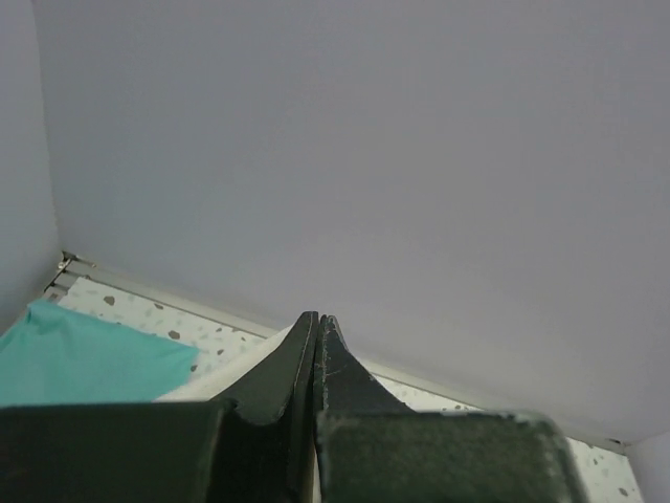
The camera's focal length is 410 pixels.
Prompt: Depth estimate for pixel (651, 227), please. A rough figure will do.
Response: 50 centimetres.

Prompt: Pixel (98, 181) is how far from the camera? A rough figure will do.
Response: 56 centimetres.

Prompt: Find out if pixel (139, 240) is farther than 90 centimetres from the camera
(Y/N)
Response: N.

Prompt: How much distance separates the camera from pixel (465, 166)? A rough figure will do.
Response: 47 centimetres.

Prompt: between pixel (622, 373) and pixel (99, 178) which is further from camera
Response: Pixel (622, 373).

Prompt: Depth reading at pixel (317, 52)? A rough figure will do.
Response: 41 centimetres.

